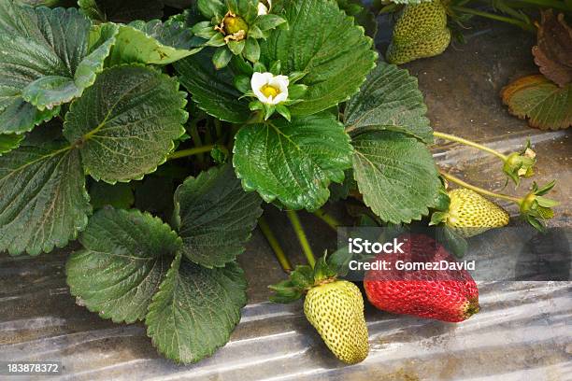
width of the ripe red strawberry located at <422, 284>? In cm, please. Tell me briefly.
My estimate is 3.6 cm.

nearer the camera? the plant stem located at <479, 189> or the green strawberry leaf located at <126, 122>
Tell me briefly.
The green strawberry leaf is closer to the camera.

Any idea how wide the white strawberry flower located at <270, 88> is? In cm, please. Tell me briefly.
It measures about 1.6 cm.

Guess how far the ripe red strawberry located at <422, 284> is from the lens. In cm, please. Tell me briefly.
About 55.2 cm.

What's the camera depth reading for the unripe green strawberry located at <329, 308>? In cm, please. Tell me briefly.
Roughly 53.9 cm from the viewpoint.

